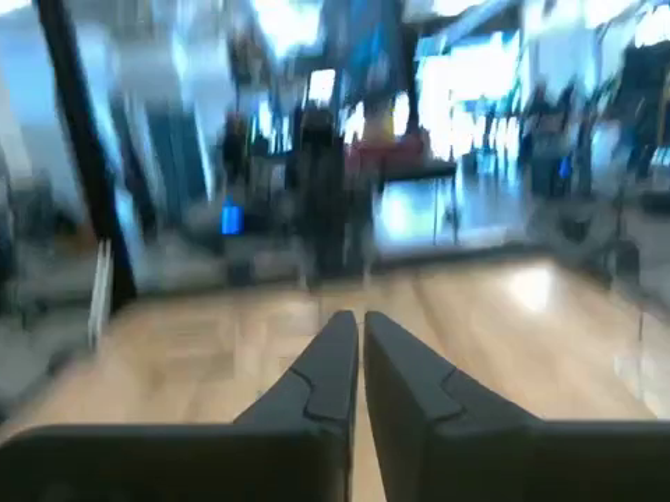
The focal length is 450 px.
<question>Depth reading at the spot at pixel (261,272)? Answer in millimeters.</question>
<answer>Around 788 mm.</answer>
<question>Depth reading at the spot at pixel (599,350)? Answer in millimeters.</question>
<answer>Around 468 mm.</answer>
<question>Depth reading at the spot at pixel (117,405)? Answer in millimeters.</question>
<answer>Around 470 mm.</answer>
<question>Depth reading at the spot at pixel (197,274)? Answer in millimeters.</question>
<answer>Around 832 mm.</answer>
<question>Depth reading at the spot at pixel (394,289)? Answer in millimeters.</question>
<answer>Around 692 mm.</answer>
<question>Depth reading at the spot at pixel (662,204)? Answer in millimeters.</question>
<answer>Around 3735 mm.</answer>
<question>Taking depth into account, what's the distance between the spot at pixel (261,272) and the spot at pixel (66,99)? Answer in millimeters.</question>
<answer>Around 404 mm.</answer>
